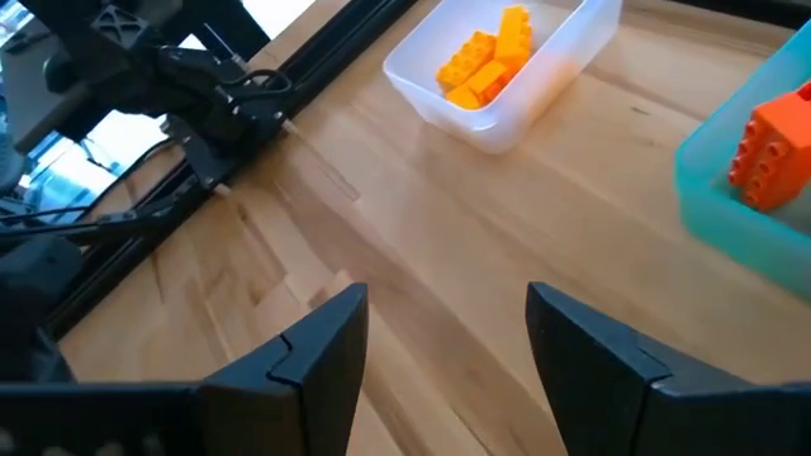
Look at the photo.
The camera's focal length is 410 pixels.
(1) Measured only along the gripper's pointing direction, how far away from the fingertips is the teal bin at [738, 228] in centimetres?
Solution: 10.3 centimeters.
